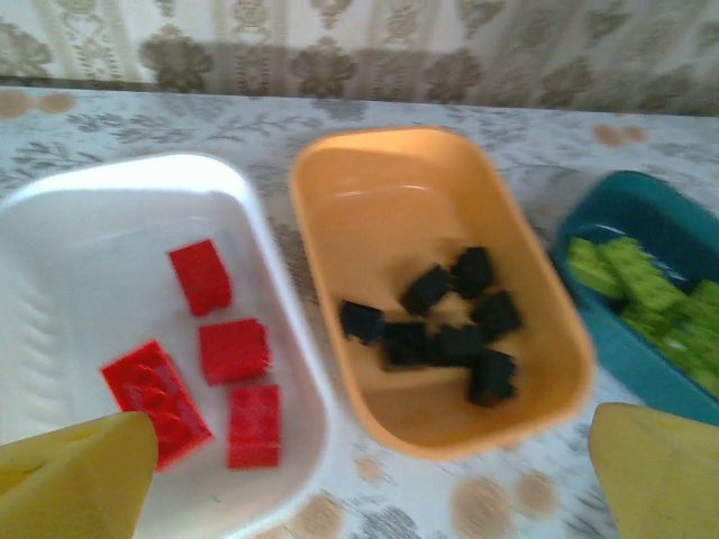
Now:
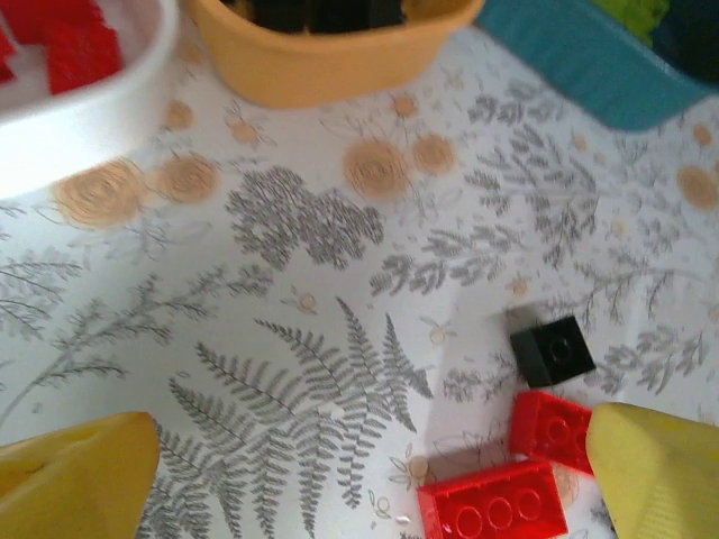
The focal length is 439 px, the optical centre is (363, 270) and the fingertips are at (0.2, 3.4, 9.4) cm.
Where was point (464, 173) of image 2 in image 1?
[564, 518]
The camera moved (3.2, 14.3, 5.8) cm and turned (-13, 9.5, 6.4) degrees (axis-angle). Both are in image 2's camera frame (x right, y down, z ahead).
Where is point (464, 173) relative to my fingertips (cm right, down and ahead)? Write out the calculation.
Same point in image 1: (564, 518)
Lens distortion: small
Corrected for the turn = (564, 518) rotated by (13, -9.5, -6.4) degrees = (486, 374)
Shift in y = 374 - 173 = 201 px
Pixels from centre = 374 - 270 = 104 px
Depth = (focal length * move down - pixels from centre * move ahead) / shift = (439 * 14.3 - 104 * 5.8) / 201 = (6277.7 - 603.2) / 201 = 5674.5 / 201 = 28.2 cm
Right of the camera = (x - centre x) * depth / focal length = (464 - 363) * 28.2 / 439 = 6.5 cm
Down from the camera = (y - centre y) * depth / focal length = (173 - 270) * 28.2 / 439 = -6.2 cm
Offset = (right, down, depth) - fingertips = (6.5, -6.2, 28.2) - (0.2, 3.4, 9.4) = (6.3, -9.6, 18.8) cm
Is that point where the fingertips would close? no
